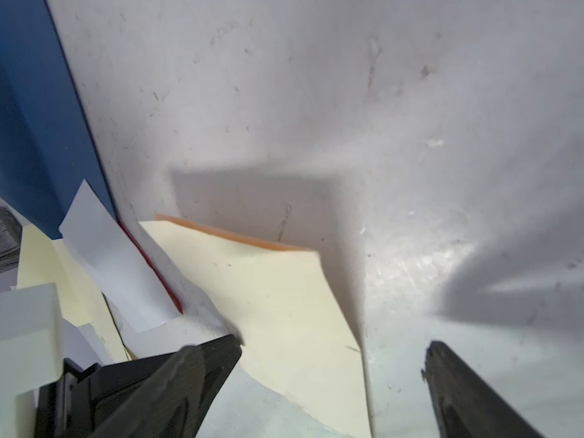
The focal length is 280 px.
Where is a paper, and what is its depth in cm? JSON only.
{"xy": [102, 249], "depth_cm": 27.3}
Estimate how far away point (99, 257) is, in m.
0.286
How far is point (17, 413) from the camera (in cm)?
11.5
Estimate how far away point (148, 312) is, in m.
0.285
